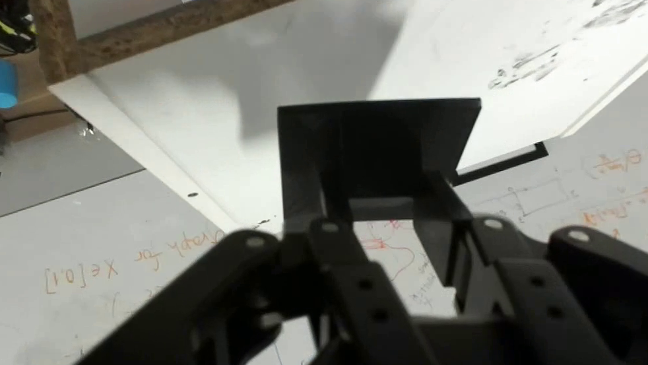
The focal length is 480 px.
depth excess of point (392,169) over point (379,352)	9.0 cm.
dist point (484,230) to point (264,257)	5.7 cm.
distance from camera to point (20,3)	91.1 cm.
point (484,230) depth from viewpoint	12.6 cm.
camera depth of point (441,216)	14.3 cm.
